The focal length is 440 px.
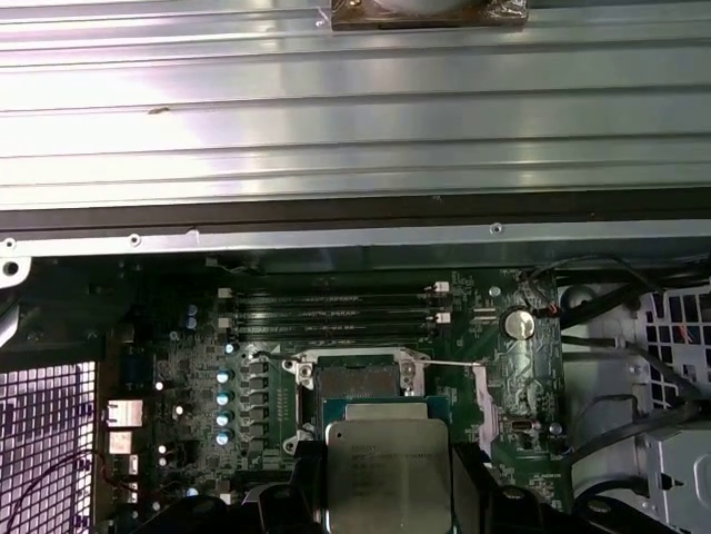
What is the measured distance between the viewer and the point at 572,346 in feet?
1.045

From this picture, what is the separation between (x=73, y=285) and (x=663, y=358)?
356mm

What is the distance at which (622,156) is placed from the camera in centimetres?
34.7

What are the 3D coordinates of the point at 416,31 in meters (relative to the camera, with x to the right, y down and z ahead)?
(0.051, -0.199, 0.360)

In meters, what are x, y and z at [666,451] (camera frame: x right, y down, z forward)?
(0.155, 0.088, 0.216)

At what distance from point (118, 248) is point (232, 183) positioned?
0.650ft

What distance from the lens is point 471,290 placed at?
0.310 metres

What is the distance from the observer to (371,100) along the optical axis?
35.7 cm

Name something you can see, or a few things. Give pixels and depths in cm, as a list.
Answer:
- cpu [389,473]: 14.9 cm

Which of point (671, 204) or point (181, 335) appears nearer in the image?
point (671, 204)

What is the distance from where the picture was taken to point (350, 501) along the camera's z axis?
148 mm

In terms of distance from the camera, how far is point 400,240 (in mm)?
165

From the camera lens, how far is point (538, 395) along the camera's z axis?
0.300m

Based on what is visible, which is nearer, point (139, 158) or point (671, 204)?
point (671, 204)

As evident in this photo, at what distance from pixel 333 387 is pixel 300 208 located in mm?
170

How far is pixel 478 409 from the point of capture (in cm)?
29.5

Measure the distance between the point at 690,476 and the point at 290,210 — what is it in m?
0.231
